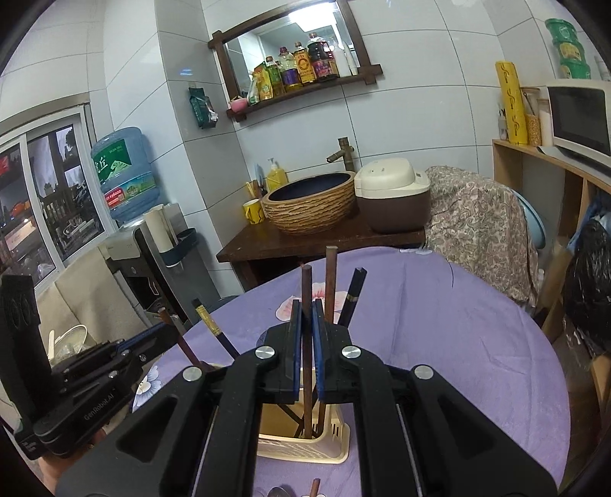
Let me know the depth of the cloth-covered chair at pixel (480, 226).
(a) 921 mm
(b) 566 mm
(c) 347 mm
b
I'm trying to tell which is farther from the camera, the dark chopstick at pixel (353, 294) or the spot at pixel (493, 196).
(a) the spot at pixel (493, 196)
(b) the dark chopstick at pixel (353, 294)
a
Which lies at a shorter distance from the camera: the spot at pixel (248, 360) or the spot at pixel (391, 110)?
(a) the spot at pixel (248, 360)
(b) the spot at pixel (391, 110)
a
In this photo, does the spot at pixel (178, 115) lie less than 300 mm from the point the shot was taken from?
(a) No
(b) Yes
a
Compare the depth of the spot at pixel (454, 291) and the spot at pixel (207, 111); which is closer to the camera?
(a) the spot at pixel (454, 291)
(b) the spot at pixel (207, 111)
a
Guess how far the spot at pixel (369, 378) is from the lens.
(a) 18 mm
(b) 65 mm
(c) 34 mm
b
